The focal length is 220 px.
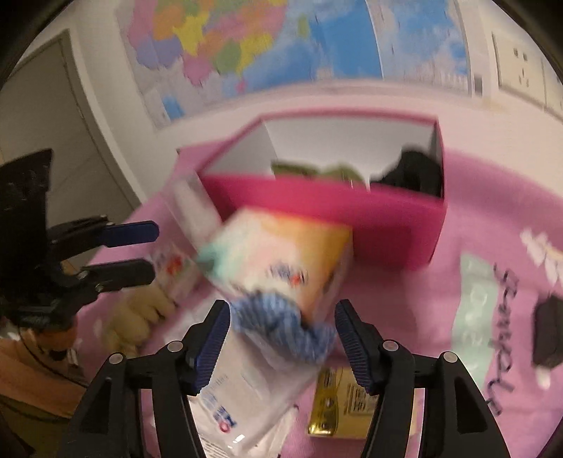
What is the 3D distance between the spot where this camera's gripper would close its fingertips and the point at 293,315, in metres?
0.013

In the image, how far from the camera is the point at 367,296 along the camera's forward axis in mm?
182

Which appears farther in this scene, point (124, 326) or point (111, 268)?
point (124, 326)

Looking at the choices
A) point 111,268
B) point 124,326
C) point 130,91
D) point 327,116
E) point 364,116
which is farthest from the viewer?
point 130,91

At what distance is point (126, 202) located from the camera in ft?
3.665

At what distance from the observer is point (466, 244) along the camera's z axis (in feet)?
0.593

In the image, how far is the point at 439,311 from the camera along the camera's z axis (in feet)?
0.484

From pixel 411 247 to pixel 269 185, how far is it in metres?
0.135

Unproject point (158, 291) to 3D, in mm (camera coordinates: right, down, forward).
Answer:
(-141, 50, 214)

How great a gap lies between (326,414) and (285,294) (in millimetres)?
89

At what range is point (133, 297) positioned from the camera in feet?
0.667

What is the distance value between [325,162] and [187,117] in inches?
16.78

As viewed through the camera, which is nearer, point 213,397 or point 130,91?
point 213,397

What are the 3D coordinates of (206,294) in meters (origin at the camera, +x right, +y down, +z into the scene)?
(-0.086, 0.054, 0.230)

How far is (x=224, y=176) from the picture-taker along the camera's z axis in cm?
21.5

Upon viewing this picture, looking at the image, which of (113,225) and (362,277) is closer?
(113,225)

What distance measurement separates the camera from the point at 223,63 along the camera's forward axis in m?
0.306

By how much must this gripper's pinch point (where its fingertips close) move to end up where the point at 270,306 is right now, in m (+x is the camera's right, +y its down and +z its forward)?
(-0.010, 0.004, 0.014)

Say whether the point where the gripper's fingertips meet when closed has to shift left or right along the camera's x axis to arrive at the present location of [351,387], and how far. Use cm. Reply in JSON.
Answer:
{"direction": "right", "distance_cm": 4.3}

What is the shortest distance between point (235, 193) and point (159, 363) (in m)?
0.194

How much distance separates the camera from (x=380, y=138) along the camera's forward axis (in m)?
0.249

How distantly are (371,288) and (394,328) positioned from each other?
1.77 inches

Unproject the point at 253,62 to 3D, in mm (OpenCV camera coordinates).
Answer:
(-54, -330, 284)

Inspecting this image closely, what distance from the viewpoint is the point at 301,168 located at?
24.9 centimetres

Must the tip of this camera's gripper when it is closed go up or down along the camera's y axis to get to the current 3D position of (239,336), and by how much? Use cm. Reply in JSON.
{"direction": "down", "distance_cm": 3.5}

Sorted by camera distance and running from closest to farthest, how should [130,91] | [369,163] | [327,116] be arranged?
[327,116]
[369,163]
[130,91]

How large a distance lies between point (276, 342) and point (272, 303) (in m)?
0.031
